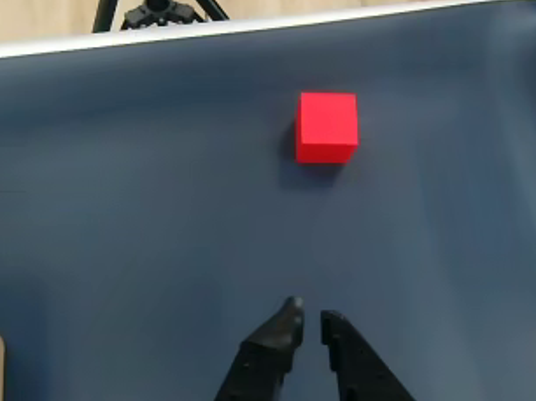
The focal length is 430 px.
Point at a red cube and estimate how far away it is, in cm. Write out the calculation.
Pixel: (326, 118)
Edges: (327, 93), (327, 163)
Size in the image = 163 - 93 = 70 px
Actual size ~ 3.9 cm
Distance from the camera = focal length * actual size / size in the image = 430 * 3.9 / 70 = 24.0 cm
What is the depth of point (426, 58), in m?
0.284
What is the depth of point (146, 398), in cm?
22.2
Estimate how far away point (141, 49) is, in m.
0.262
